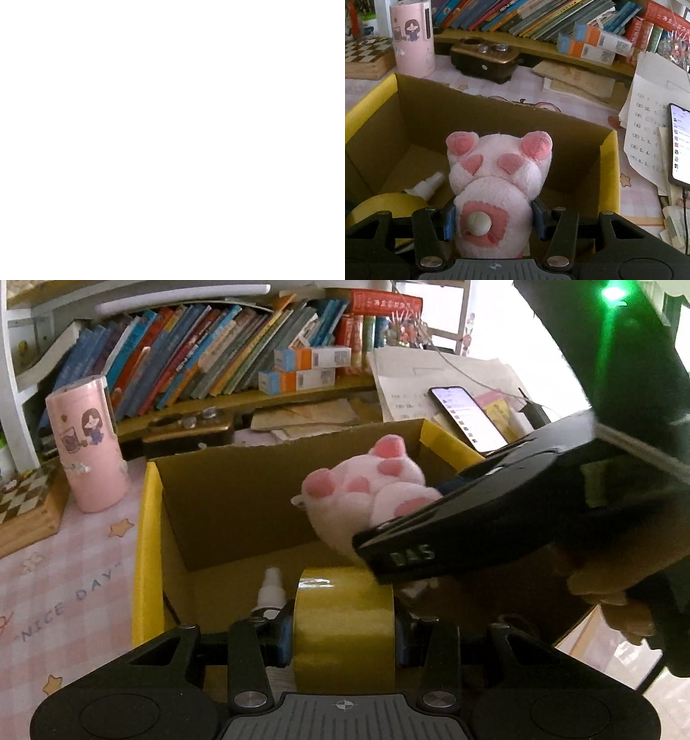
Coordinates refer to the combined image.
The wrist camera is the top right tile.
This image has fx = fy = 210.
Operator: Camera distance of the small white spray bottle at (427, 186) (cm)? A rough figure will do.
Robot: 21 centimetres.
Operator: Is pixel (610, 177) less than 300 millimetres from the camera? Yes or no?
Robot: Yes.
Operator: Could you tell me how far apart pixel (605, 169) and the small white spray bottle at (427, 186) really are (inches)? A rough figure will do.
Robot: 7 inches.
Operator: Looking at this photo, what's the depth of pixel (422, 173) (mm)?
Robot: 252 millimetres.
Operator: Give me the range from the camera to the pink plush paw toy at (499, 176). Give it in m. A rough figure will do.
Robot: 0.12 metres.
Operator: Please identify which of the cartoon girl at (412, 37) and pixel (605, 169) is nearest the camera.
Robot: Pixel (605, 169).
